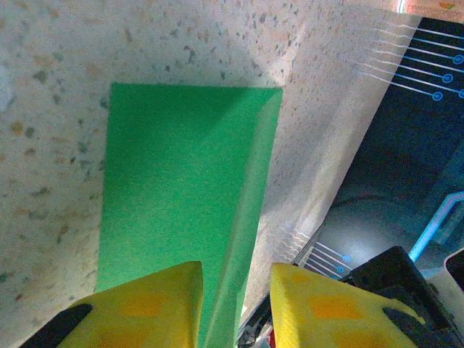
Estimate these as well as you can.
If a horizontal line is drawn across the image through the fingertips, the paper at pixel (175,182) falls above it.
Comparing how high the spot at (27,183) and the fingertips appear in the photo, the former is higher.
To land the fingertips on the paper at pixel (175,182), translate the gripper 21 mm left, 26 mm up and 17 mm forward.
